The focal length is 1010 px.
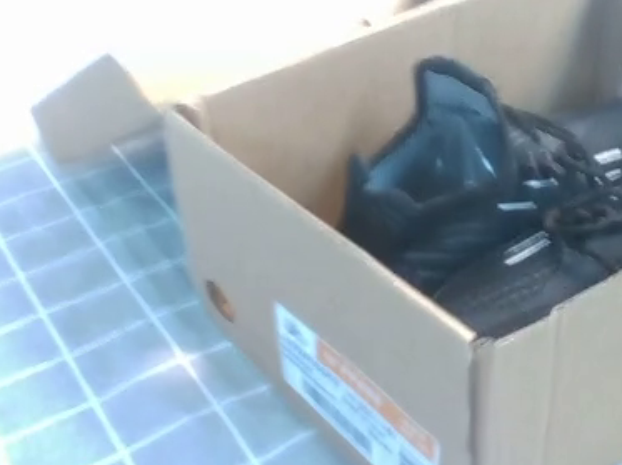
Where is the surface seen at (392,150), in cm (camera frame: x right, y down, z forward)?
(4.3, -4.3, 52.7)

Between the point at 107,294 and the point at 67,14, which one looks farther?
the point at 67,14

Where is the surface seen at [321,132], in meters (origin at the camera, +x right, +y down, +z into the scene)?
(0.005, -0.054, 0.542)

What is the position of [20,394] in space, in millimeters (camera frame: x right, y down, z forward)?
(-145, 81, 515)

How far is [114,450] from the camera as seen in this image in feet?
1.58

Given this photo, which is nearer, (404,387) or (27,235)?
(404,387)

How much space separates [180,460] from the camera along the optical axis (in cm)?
47.3

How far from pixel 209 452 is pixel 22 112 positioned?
1.044 feet

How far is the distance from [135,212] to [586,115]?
0.28m

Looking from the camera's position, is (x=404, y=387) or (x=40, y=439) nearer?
(x=404, y=387)

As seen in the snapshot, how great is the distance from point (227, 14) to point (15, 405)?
0.34 m

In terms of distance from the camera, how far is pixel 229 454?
0.47 meters

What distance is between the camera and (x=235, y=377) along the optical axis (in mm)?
513

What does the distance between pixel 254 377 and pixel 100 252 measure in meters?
0.15

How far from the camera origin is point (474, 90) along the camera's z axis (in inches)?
19.72

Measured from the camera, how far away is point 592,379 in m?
0.39

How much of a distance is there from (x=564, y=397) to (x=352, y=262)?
0.09 m

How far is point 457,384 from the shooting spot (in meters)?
0.35

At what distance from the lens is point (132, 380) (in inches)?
20.37

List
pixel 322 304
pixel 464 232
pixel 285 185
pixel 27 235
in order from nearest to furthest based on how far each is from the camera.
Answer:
pixel 322 304
pixel 464 232
pixel 285 185
pixel 27 235

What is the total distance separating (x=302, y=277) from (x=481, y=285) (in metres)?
0.09

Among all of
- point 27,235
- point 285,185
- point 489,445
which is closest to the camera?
point 489,445

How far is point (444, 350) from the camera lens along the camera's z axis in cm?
35.1
